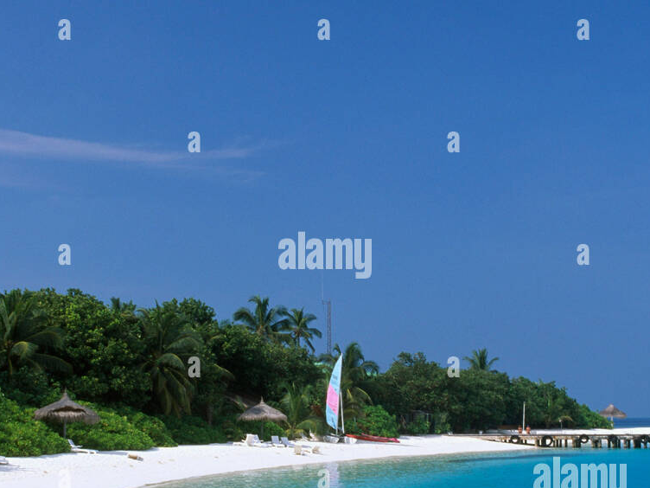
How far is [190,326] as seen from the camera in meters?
53.4

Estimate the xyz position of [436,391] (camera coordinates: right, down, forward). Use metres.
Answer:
(10.49, 13.83, 75.77)

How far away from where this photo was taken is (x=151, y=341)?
161ft

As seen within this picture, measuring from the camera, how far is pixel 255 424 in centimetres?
5338

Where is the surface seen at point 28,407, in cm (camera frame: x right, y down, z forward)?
(-1354, 750, 3694)

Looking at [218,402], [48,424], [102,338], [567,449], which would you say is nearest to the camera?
[48,424]

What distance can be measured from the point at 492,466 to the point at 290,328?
34.4m

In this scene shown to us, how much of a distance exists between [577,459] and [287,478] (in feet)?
92.3

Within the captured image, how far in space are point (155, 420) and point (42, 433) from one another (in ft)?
35.2

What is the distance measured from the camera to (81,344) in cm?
4418

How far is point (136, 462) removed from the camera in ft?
120

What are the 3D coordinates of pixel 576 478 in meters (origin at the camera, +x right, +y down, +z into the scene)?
(12.85, 11.97, 40.97)

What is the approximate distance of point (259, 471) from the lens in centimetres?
3958

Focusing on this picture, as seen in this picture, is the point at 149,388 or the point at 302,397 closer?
the point at 149,388

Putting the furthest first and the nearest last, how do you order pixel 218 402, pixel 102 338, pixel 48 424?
pixel 218 402, pixel 102 338, pixel 48 424

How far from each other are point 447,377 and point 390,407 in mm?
6654

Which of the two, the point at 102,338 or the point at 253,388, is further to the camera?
the point at 253,388

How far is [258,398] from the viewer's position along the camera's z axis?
58250 millimetres

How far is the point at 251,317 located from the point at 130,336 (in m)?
29.4

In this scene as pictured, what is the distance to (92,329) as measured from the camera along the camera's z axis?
44.7 meters

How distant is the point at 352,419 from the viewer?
209 feet

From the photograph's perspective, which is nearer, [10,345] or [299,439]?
[10,345]

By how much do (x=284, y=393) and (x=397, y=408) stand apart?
19454mm
